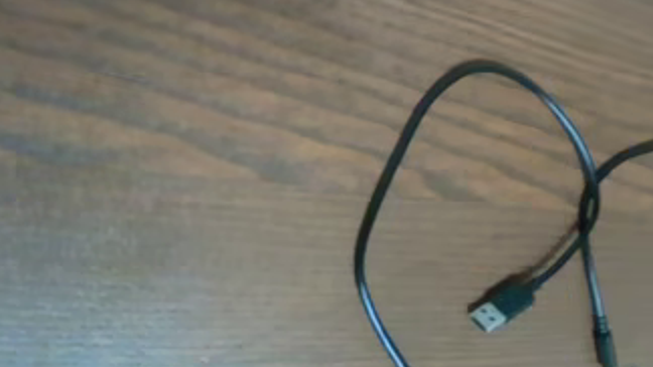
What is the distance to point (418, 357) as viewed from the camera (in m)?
0.309

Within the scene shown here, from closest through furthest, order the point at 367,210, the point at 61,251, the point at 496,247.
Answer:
the point at 61,251 < the point at 367,210 < the point at 496,247

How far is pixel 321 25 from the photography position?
289mm

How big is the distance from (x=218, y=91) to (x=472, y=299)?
0.518 ft

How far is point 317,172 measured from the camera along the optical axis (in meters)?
0.288

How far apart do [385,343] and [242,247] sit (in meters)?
0.081

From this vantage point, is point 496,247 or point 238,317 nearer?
point 238,317

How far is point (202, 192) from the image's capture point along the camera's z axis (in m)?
0.269

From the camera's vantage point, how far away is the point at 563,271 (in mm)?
345

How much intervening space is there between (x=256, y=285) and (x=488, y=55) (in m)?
0.161

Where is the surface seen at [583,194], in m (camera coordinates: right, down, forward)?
(0.143, 0.006, 0.350)

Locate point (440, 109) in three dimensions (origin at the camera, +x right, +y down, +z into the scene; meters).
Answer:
(0.055, -0.036, 0.313)

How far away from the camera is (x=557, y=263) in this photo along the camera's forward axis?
1.119 feet

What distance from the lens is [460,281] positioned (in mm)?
318

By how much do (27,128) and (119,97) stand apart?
0.033 m

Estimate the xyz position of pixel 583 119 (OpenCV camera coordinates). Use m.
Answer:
(0.144, -0.036, 0.352)

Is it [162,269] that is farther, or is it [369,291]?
[369,291]

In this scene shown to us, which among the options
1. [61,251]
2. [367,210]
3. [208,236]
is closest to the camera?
[61,251]

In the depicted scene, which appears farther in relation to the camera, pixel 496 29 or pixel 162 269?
pixel 496 29

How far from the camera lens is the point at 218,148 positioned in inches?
10.67

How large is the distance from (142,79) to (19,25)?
0.144 feet

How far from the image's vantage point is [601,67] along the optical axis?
0.356 meters

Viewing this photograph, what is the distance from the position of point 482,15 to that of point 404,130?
76 millimetres
